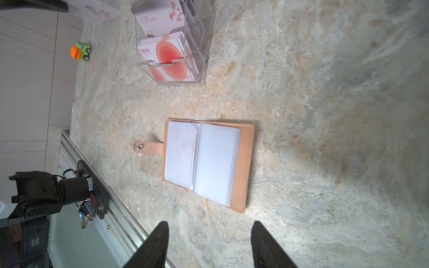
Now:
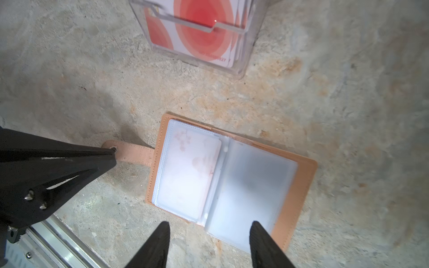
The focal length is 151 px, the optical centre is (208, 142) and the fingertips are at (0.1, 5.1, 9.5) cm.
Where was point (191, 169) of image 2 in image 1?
[182, 150]
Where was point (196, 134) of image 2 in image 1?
[182, 126]
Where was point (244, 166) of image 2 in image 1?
[210, 140]
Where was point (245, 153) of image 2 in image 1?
[209, 131]
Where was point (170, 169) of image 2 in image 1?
[171, 154]
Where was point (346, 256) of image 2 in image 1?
[299, 201]
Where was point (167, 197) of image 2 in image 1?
[172, 174]
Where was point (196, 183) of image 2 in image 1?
[186, 159]
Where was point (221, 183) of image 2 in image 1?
[200, 156]
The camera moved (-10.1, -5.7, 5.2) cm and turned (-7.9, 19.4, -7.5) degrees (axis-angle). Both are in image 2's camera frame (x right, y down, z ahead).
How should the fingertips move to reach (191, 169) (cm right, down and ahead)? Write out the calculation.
Match in image 1: (182, 150)
Lens distortion: small
Without the rotation = (182, 150) rotated by (7.9, -19.4, 7.5) degrees = (124, 121)
Disparity in x = 124 - 191 = -67 px
Pixels from centre = 124 - 208 = -84 px
Depth = (focal length * move right - pixels from centre * move ahead) / disparity = (151 * (-10.1) - (-84) * 5.2) / (-67) = (-1525.1 - (-436.8)) / (-67) = -1088.3 / (-67) = 16.2 cm
Right of the camera = (x - centre x) * depth / focal length = (191 - 208) * 16.2 / 151 = -1.8 cm
Down from the camera = (y - centre y) * depth / focal length = (169 - 142) * 16.2 / 151 = 2.9 cm
Offset = (right, down, depth) - fingertips = (-1.8, 2.9, 16.2) - (0.1, 5.1, 9.5) = (-1.9, -2.2, 6.7) cm
Between the fingers? no
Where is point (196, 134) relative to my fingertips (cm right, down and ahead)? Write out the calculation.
Match in image 1: (182, 126)
Lens distortion: small
Without the rotation = (182, 126) rotated by (7.9, -19.4, 7.5) degrees = (126, 93)
Disparity in x = 126 - 196 = -70 px
Pixels from centre = 126 - 208 = -82 px
Depth = (focal length * move right - pixels from centre * move ahead) / disparity = (151 * (-10.1) - (-82) * 5.2) / (-70) = (-1525.1 - (-426.4)) / (-70) = -1098.7 / (-70) = 15.7 cm
Right of the camera = (x - centre x) * depth / focal length = (196 - 208) * 15.7 / 151 = -1.2 cm
Down from the camera = (y - centre y) * depth / focal length = (134 - 142) * 15.7 / 151 = -0.8 cm
Offset = (right, down, depth) - fingertips = (-1.2, -0.8, 15.7) - (0.1, 5.1, 9.5) = (-1.3, -5.9, 6.2) cm
Between the fingers? no
